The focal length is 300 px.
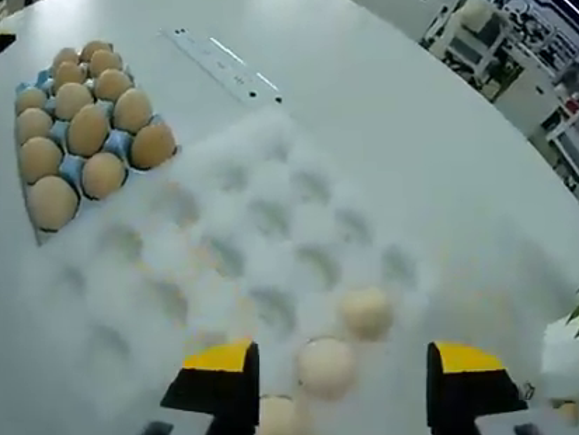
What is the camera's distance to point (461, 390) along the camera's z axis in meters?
0.069

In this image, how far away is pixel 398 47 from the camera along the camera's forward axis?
590 mm

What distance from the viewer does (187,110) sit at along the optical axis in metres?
0.304

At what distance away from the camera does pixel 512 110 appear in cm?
170.4

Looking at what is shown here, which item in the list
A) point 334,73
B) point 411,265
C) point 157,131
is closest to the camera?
point 157,131

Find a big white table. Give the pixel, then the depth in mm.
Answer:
(353,114), 380 mm

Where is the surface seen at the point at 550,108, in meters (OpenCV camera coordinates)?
(1.892, -0.822, 1.442)

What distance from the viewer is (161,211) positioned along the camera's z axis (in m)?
0.207

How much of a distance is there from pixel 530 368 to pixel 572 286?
0.245 metres

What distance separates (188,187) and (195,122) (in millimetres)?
111

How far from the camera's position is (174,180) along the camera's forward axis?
0.221m

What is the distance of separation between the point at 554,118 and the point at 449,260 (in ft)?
7.426

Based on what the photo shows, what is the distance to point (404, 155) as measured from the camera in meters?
0.366

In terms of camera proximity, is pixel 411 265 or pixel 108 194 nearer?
pixel 108 194

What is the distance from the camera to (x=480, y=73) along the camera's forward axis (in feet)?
5.289

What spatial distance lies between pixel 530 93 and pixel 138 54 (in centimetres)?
241.3

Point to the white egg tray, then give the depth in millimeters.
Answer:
(248, 247), 214 millimeters

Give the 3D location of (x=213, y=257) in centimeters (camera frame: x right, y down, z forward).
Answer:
(-5.4, 2.8, 20.3)

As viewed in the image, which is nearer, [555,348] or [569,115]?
[555,348]
